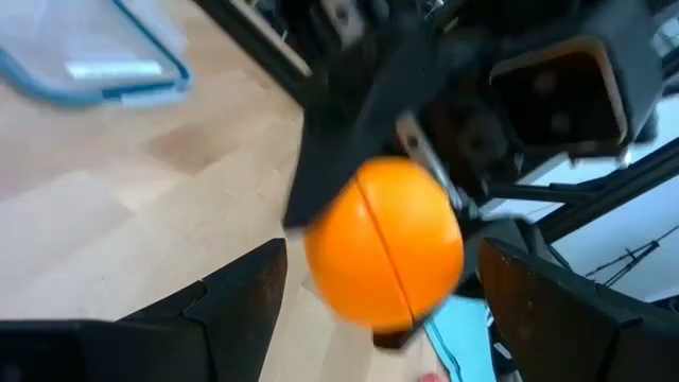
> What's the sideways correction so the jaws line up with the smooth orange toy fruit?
0.2 centimeters right
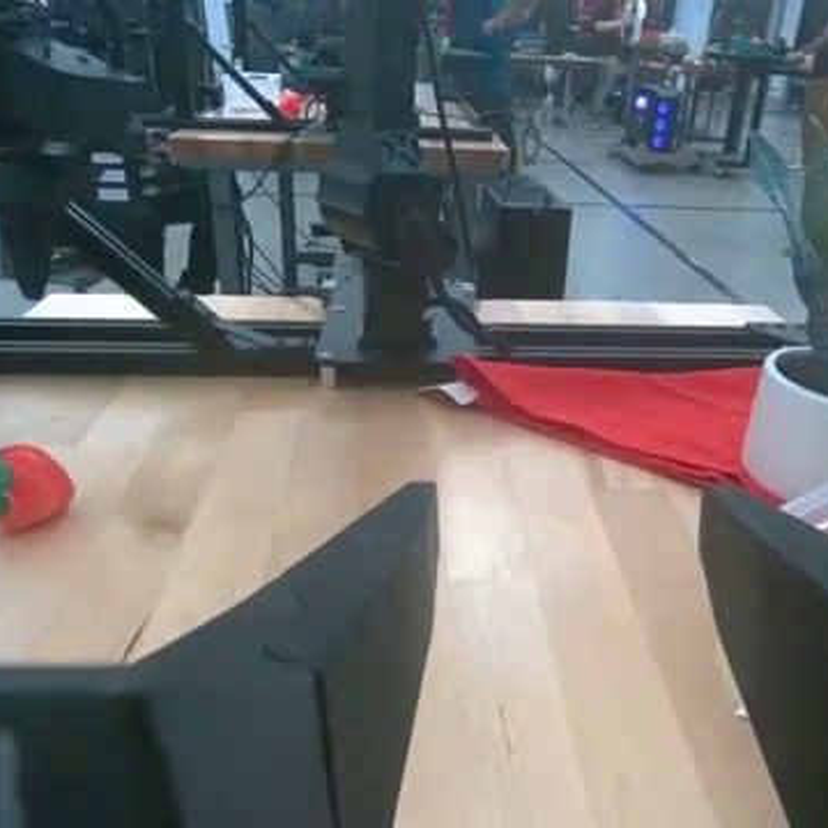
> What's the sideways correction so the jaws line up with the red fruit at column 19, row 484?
25.9 centimeters left
